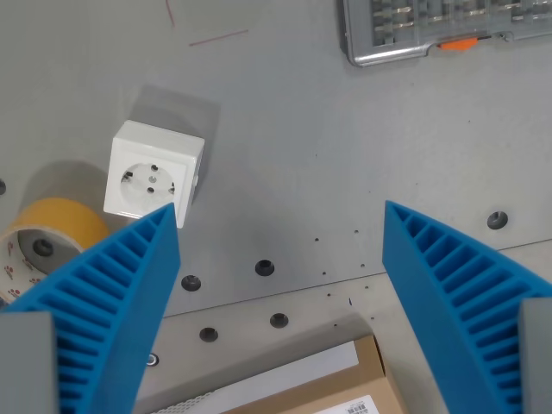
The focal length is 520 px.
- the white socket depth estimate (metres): 0.40
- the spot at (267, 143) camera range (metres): 0.43
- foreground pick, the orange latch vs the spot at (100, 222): orange latch
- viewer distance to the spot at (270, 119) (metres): 0.42
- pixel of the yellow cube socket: Not in frame
